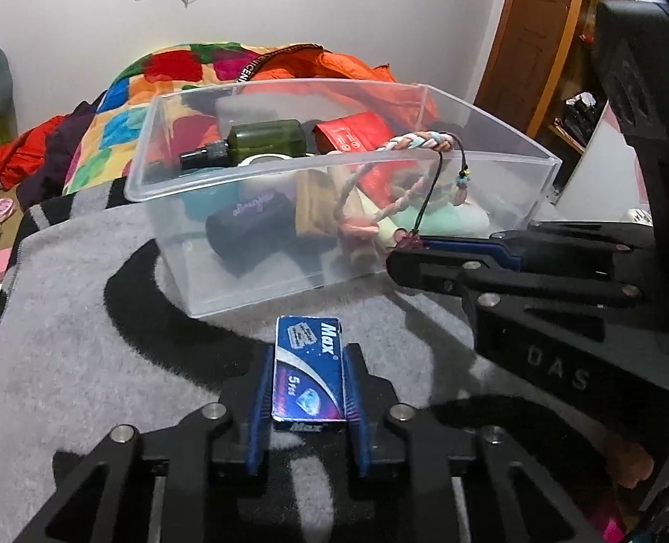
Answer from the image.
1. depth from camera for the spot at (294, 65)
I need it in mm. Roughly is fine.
Roughly 464 millimeters from the viewpoint.
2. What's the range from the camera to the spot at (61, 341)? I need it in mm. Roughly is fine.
About 106 millimeters.
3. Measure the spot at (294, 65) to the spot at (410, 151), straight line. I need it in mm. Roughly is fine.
483 millimeters
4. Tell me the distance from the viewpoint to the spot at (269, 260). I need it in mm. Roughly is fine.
Somewhere near 128 millimeters.
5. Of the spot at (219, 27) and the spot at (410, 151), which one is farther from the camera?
Looks like the spot at (219, 27).
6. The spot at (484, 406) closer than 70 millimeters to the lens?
no
